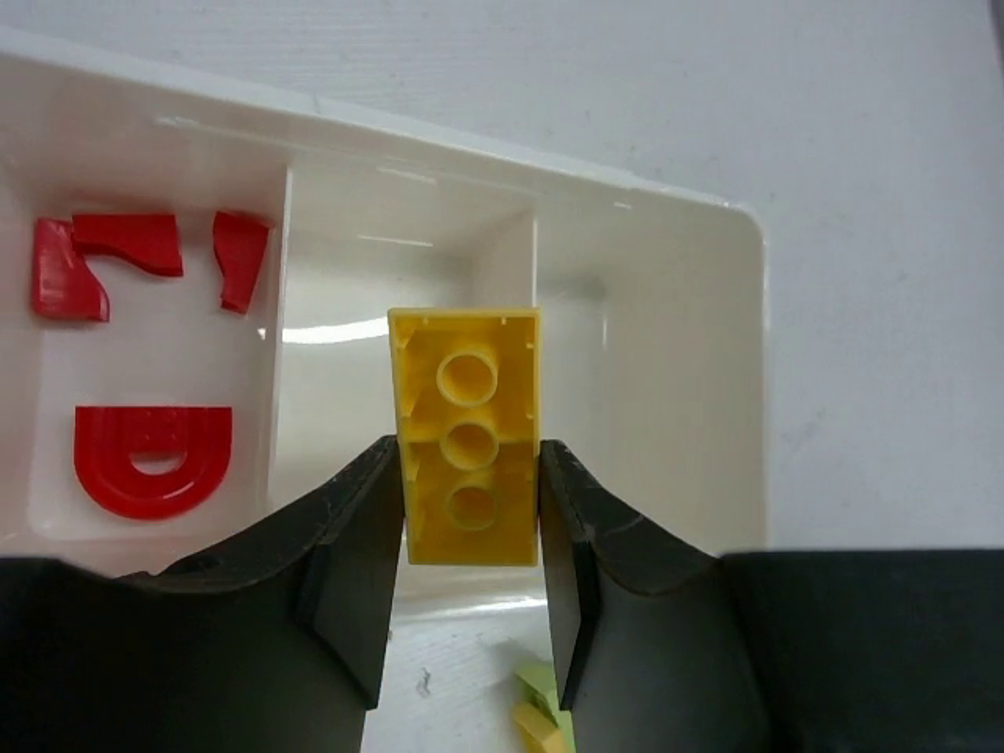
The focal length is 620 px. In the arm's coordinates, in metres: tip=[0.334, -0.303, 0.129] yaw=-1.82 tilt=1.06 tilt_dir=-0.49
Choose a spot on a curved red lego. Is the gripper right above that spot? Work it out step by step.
Curved red lego: pixel (113, 435)
Going straight down, the gripper lands at: (481, 452)
Offset right in the image ≈ -0.095 m
Offset up in the image ≈ 0.008 m
Image right, in the arm's axes = (cos(yaw), sin(yaw)) = (cos(-1.82), sin(-1.82)) = (-0.247, -0.969)
Image up, in the arm's axes = (-sin(yaw), cos(yaw)) = (0.969, -0.247)
Move = offset right · image right + offset up · image up = -0.095 · (-0.247, -0.969) + 0.008 · (0.969, -0.247) = (0.031, 0.090) m
Target = tip + move = (0.334, -0.303) + (0.031, 0.090) = (0.365, -0.213) m
Length of the move = √(0.031² + 0.090²) = 0.095 m
Lined up (within 0.02 m)? 0.095 ≥ 0.02, so no
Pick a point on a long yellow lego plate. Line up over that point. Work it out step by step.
Long yellow lego plate: pixel (465, 364)
Going straight down, the gripper lands at: (481, 452)
Offset right in the image ≈ -0.010 m
Offset up in the image ≈ 0.018 m
Image right, in the arm's axes = (cos(yaw), sin(yaw)) = (cos(-1.82), sin(-1.82)) = (-0.247, -0.969)
Image up, in the arm's axes = (-sin(yaw), cos(yaw)) = (0.969, -0.247)
Move = offset right · image right + offset up · image up = -0.010 · (-0.247, -0.969) + 0.018 · (0.969, -0.247) = (0.020, 0.005) m
Target = tip + move = (0.334, -0.303) + (0.020, 0.005) = (0.354, -0.298) m
Length of the move = √(0.020² + 0.005²) = 0.021 m
Lined up before moving (within 0.02 m)? 0.021 ≥ 0.02, so no
